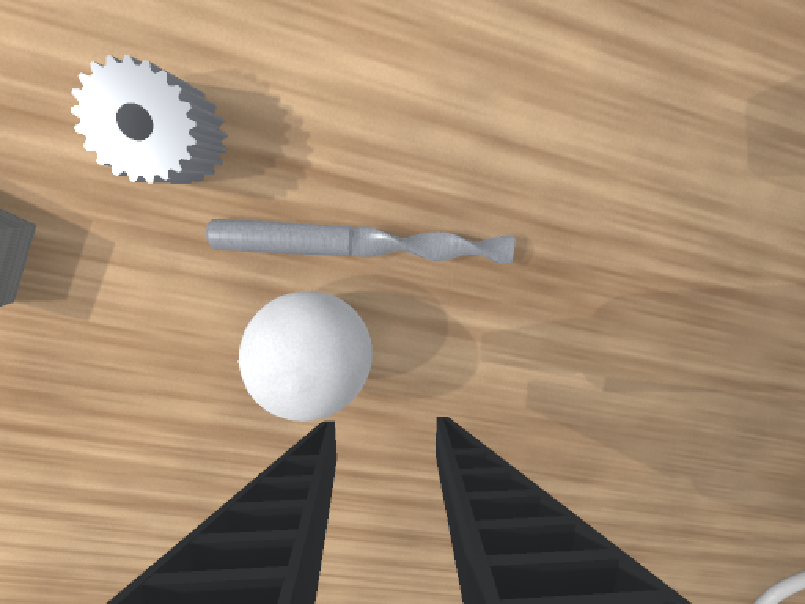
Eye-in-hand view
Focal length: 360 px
<question>Is the TCP nearer the drill bit at x=348, y=241 or the spot at x=580, y=128?</question>
<answer>the drill bit at x=348, y=241</answer>
<question>does the gear at x=128, y=123 fall within 20 centimetres of gripper tips</question>
<answer>yes</answer>
<question>If the end effector wanted to touch the ball at x=305, y=356, how should it shift along each of its own axes in centimetres? Round it.</question>
<answer>2 centimetres left, then 2 centimetres up, then 1 centimetre forward</answer>
<question>Tell me how much farther the gripper must advance to line up with the spot at x=591, y=394. (Unit: centimetres) Round it.</question>
<answer>6 centimetres</answer>
